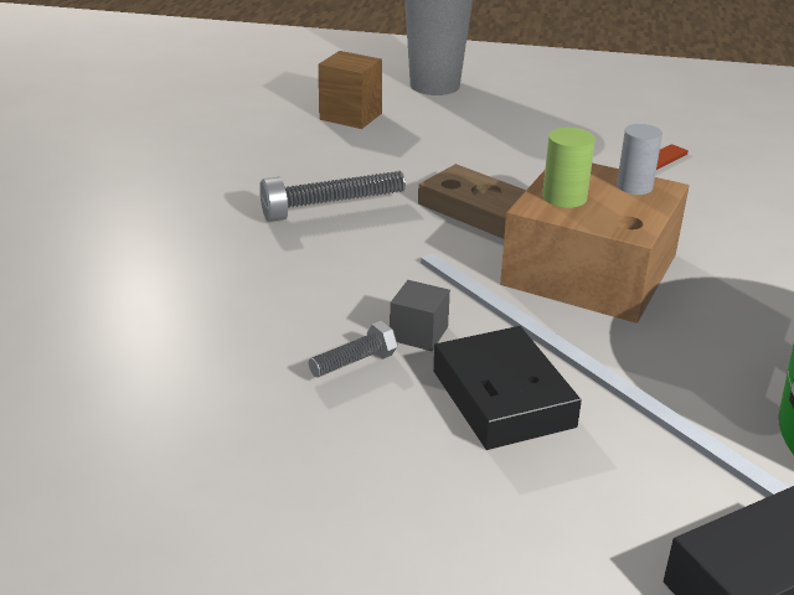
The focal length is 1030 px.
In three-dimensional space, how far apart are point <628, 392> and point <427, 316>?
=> around 12.0 centimetres
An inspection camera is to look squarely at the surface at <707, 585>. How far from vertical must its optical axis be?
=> around 90 degrees
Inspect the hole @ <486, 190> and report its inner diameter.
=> around 2.2 centimetres
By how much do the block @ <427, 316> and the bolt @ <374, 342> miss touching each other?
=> around 0.6 centimetres
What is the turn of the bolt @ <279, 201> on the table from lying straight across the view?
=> around 19 degrees
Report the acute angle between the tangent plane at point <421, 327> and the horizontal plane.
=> around 90 degrees
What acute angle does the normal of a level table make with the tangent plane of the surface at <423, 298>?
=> around 90 degrees
